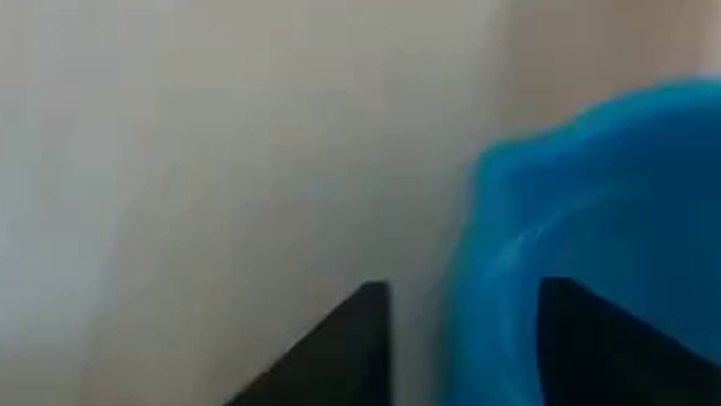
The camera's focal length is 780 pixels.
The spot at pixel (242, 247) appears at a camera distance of 11.6 centimetres.
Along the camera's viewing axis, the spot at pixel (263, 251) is 11.7 centimetres out.
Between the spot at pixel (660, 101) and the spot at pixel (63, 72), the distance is 9.1 centimetres.
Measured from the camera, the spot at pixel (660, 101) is 11.9 centimetres away.
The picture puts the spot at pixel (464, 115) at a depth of 12.5 centimetres.
